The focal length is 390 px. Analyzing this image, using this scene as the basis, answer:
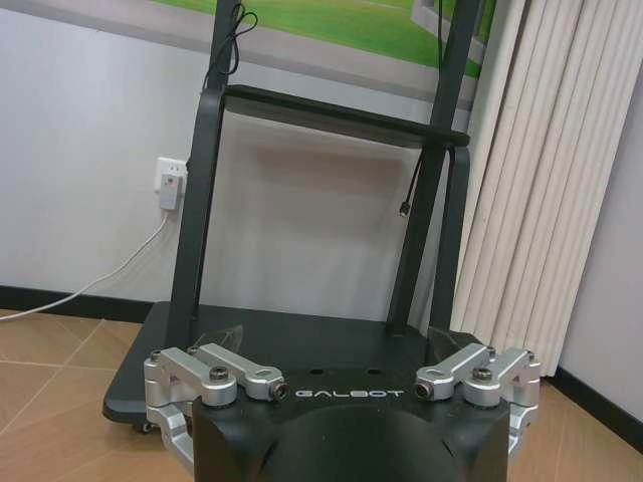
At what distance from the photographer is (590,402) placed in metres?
0.959

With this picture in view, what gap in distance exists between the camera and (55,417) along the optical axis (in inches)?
25.40

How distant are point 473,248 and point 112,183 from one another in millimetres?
888

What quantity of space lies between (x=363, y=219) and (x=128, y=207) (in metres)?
0.592

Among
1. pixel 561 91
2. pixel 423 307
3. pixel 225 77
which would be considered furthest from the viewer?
pixel 423 307

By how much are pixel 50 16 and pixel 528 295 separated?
1290 mm

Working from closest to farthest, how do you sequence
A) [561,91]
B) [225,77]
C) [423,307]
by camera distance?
[225,77] → [561,91] → [423,307]

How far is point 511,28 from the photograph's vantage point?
87.2cm

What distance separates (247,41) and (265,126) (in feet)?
0.637

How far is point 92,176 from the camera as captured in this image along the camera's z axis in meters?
0.928

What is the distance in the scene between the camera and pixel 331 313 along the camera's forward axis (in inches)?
42.80

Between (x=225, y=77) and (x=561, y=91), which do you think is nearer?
(x=225, y=77)

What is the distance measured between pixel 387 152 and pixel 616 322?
69.4 centimetres

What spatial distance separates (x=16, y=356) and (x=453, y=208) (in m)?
0.936

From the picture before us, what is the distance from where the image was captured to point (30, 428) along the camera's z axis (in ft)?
2.008

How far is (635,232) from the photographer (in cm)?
91.1

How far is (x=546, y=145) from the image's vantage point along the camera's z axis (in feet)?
3.027

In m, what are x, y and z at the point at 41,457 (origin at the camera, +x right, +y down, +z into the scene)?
(-0.396, 0.311, 0.564)

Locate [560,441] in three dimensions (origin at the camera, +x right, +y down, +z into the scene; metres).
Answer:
(0.524, 0.424, 0.827)

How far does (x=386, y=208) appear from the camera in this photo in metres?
1.049

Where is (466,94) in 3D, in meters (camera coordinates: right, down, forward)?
(0.392, -0.385, 1.006)

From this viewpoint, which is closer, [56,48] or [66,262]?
[56,48]
